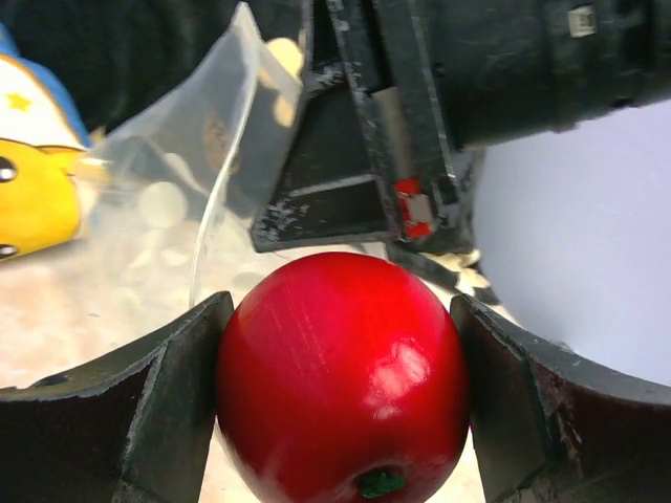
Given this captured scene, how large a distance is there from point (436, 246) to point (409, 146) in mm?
470

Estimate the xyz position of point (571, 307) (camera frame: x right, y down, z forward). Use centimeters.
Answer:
(38.0, 9.1, 66.8)

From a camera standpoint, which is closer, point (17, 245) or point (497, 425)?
point (497, 425)

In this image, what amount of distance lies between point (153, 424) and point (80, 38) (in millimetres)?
381

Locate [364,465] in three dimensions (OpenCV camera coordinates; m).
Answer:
(0.005, 0.047, 0.090)

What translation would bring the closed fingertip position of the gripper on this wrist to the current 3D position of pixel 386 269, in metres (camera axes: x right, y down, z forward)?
(0.012, -0.014, -0.033)

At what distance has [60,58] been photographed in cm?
34.4

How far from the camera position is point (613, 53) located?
0.363ft

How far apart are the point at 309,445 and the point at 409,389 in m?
0.025

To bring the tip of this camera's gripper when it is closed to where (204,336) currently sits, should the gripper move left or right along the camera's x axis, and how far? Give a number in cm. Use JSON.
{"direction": "left", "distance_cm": 4.1}

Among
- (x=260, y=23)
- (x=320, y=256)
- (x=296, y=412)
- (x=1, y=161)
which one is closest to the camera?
(x=296, y=412)

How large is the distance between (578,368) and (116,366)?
0.094 meters

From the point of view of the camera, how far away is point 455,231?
571mm

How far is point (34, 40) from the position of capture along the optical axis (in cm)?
34.3

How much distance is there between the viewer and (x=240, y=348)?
0.104 m

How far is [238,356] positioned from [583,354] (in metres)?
0.733

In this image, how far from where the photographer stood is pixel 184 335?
105mm

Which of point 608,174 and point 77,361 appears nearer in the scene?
point 77,361

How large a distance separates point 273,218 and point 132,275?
0.820ft

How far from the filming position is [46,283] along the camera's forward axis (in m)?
0.330

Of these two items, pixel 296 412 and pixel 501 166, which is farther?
pixel 501 166

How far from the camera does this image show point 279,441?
9.1 cm

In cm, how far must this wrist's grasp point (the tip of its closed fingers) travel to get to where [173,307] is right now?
27.5

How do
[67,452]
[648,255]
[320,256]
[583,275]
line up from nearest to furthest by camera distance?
[67,452], [320,256], [648,255], [583,275]

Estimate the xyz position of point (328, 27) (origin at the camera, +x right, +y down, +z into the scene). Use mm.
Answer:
(-4, -80, 145)

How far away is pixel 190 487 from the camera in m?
0.108

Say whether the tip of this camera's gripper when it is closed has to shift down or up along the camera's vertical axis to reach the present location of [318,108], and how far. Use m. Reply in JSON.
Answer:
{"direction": "up", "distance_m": 0.074}
